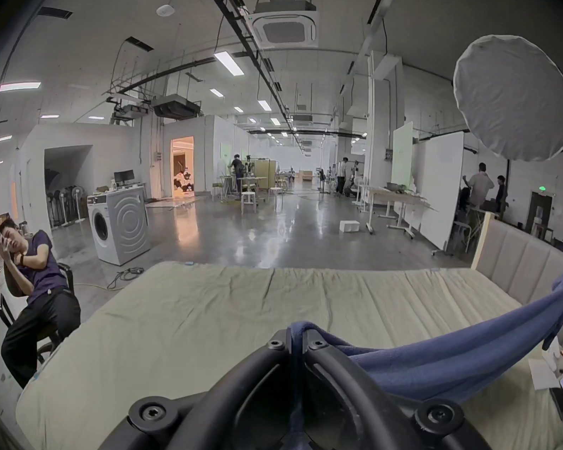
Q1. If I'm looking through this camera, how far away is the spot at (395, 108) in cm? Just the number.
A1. 478

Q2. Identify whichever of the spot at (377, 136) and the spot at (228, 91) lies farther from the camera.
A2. spot at (228, 91)

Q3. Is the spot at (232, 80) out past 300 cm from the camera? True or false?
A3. True

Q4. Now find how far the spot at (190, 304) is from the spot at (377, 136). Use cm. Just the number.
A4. 609

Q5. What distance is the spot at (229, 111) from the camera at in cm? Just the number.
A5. 706

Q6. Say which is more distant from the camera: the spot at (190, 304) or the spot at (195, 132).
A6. spot at (195, 132)

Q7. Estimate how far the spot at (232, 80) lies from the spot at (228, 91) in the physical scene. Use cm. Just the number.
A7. 58

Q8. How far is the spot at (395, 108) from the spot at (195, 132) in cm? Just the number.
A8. 659

